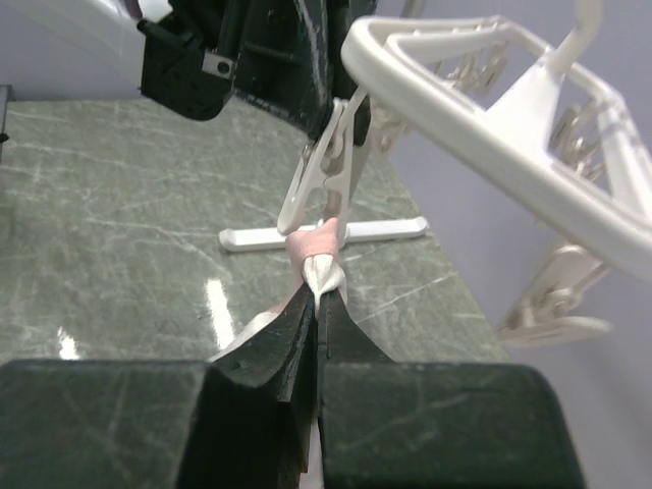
[INFO] viewer distance to point [63, 70]: 75.7cm
[INFO] point [62, 242] z distance from camera: 58.5cm
[INFO] point [29, 216] distance from viewpoint: 59.9cm
[INFO] point [233, 154] depth (from camera): 78.0cm
[INFO] sensor-to-point [506, 306] distance: 64.1cm
[INFO] farthest of point [559, 385] and point [443, 175]: point [443, 175]
[INFO] direct distance point [559, 385]–point [233, 154]: 67.5cm
